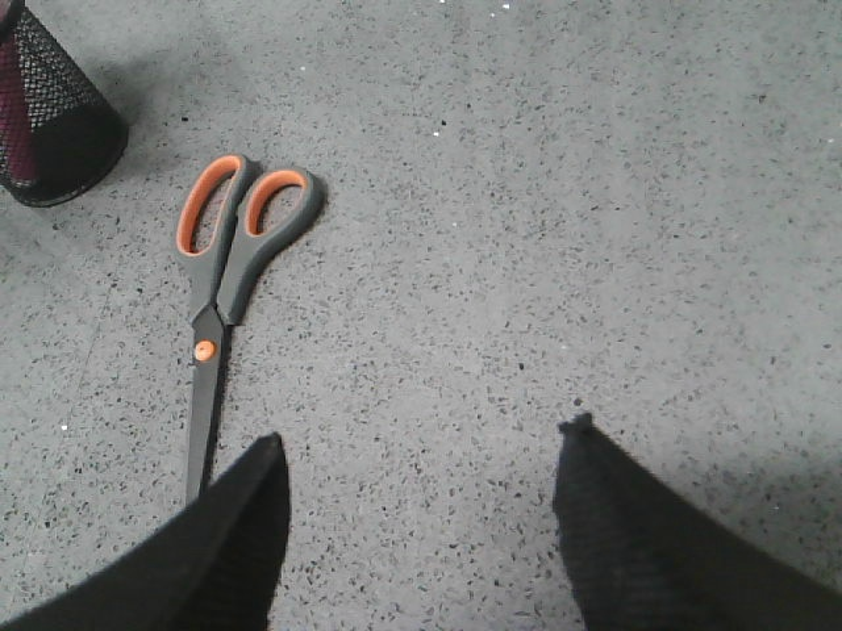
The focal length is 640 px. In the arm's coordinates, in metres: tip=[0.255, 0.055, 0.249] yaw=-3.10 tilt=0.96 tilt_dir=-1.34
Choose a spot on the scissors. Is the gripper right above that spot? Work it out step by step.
Scissors: at (217, 291)
Going straight down, the gripper lands at: (536, 593)
Offset right in the picture: about -0.139 m
Offset up in the picture: about 0.147 m
Picture right, in the arm's axes = (cos(yaw), sin(yaw)) = (cos(-3.10), sin(-3.10)) = (-0.999, -0.042)
Picture up, in the arm's axes = (-sin(yaw), cos(yaw)) = (0.042, -0.999)
Move = offset right * picture right + offset up * picture up = -0.139 * (-0.999, -0.042) + 0.147 * (0.042, -0.999) = (0.145, -0.141) m
Target = tip + move = (0.255, 0.055) + (0.145, -0.141) = (0.400, -0.086) m
Distance to move = sqrt(0.145^2 + (-0.141)^2) = 0.202 m
Lined up (within 0.02 m)? 0.202 >= 0.02, so no
